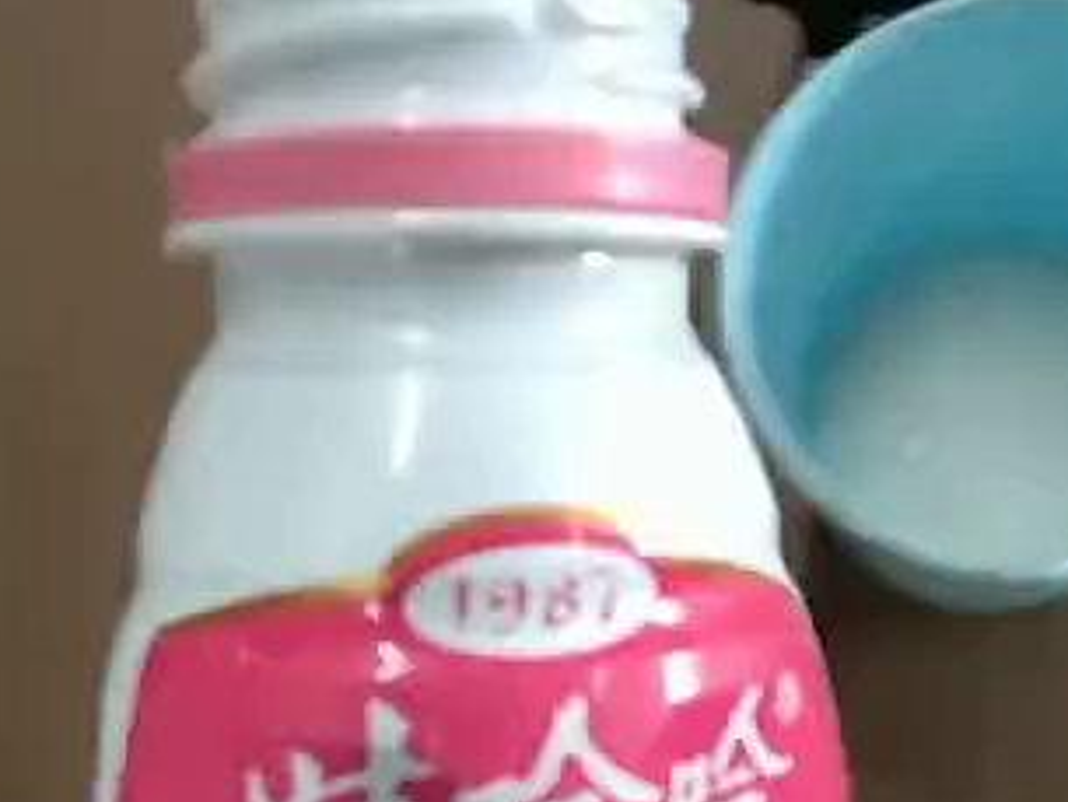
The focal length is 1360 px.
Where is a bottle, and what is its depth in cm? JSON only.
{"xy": [491, 765], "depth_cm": 7.5}
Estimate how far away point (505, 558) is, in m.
0.077
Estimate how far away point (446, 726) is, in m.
0.075
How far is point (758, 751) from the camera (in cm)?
8.3
